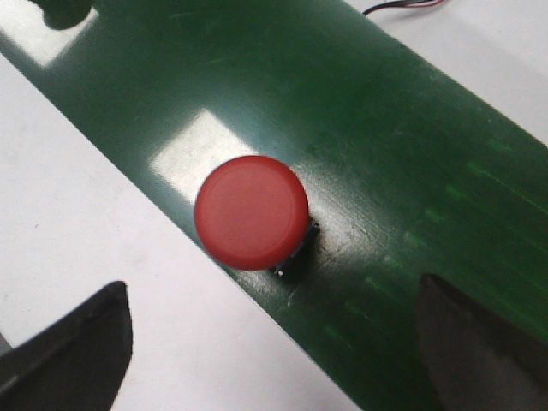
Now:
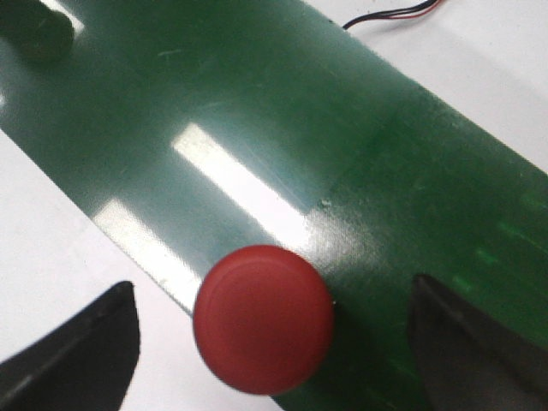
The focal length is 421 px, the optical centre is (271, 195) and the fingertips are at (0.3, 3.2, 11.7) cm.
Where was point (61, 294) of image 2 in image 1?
[96, 259]
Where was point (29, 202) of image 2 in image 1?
[64, 169]
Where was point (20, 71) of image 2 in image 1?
[49, 31]
